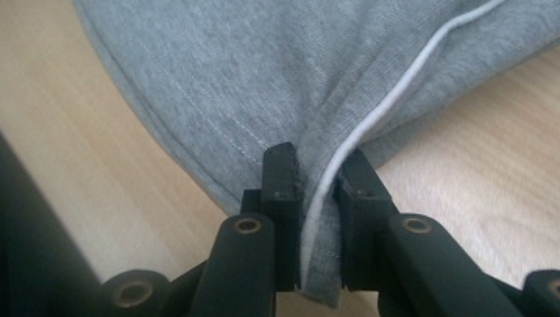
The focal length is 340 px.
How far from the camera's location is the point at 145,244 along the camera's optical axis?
0.117m

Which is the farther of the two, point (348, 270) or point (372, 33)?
point (372, 33)

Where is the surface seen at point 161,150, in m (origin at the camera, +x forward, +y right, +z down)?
(0.108, -0.038, -0.003)

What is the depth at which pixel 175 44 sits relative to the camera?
12.8 cm

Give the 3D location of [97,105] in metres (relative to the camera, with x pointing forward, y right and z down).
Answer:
(0.137, -0.074, -0.022)

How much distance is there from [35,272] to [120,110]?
0.066 m

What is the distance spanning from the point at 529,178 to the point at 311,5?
0.093m

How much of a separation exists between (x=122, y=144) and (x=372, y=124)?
9.3 centimetres

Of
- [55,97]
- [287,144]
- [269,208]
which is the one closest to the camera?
[269,208]

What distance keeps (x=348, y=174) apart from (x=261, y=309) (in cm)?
4.4

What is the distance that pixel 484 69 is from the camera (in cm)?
9.4

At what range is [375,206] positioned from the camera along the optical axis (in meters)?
0.075

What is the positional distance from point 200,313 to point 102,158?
0.099 m

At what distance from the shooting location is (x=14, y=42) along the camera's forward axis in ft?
0.501

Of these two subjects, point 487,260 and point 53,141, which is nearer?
point 487,260

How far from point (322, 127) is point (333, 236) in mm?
30

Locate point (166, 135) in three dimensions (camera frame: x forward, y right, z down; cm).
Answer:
(10.9, -3.7, -0.8)

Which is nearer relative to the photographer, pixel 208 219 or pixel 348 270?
pixel 348 270

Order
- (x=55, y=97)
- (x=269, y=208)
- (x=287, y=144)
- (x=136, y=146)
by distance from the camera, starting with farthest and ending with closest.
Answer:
(x=55, y=97) > (x=136, y=146) > (x=287, y=144) > (x=269, y=208)

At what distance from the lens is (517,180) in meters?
0.110

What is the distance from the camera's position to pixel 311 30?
0.113 metres

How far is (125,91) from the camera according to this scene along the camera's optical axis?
123 mm

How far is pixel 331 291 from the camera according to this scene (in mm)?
83
